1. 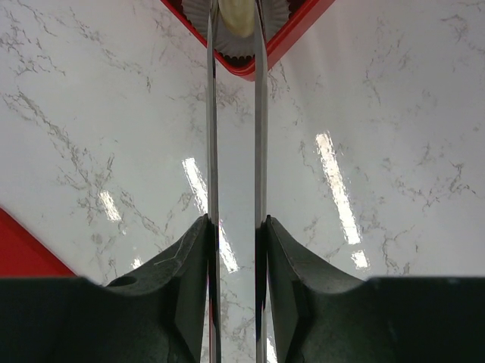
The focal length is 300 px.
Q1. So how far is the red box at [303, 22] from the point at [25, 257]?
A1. Around 0.371 metres, point to point.

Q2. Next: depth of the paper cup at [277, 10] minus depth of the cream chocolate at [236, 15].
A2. 0.046 metres behind.

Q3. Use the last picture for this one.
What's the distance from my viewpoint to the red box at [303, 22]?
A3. Estimated at 0.195 metres.

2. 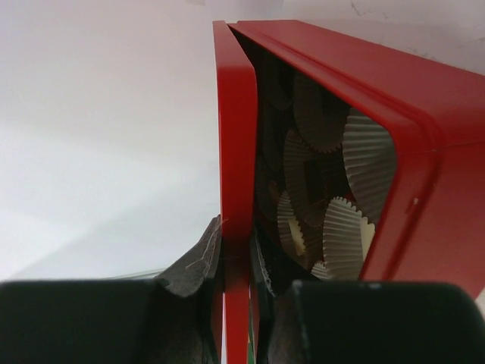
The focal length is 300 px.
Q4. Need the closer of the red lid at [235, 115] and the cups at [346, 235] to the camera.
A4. The red lid is in front.

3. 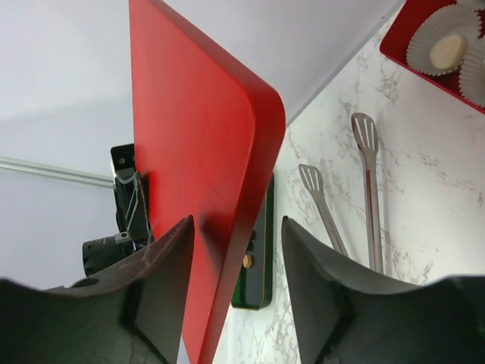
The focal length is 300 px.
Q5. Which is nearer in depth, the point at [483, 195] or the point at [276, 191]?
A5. The point at [483, 195] is closer.

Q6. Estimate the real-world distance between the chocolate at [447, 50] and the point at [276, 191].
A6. It's about 0.404 metres.

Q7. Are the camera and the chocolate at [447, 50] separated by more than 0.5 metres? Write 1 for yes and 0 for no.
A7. 0

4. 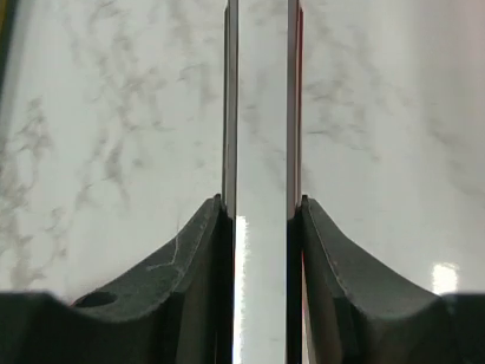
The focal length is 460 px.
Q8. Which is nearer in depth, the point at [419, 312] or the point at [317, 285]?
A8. I'd say the point at [419, 312].

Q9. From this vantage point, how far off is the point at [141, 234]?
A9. It's 0.360 metres away.

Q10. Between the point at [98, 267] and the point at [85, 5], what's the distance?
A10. About 0.214 metres, straight-line.

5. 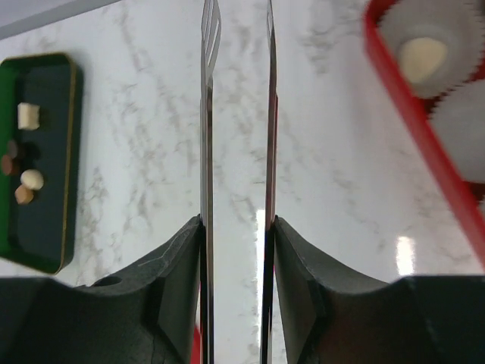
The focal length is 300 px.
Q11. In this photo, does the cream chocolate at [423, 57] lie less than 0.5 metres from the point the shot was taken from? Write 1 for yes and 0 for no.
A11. 1

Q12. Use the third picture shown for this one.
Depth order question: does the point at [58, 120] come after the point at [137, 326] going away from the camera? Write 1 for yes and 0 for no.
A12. 1

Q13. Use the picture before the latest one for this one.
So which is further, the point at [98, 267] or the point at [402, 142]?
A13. The more distant is the point at [98, 267].

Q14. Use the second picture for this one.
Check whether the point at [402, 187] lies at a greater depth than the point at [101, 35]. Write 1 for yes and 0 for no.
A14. 0

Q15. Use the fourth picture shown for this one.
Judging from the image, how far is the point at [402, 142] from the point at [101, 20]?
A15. Close to 0.257 metres.

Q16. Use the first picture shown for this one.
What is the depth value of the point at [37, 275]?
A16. Approximately 0.337 metres.

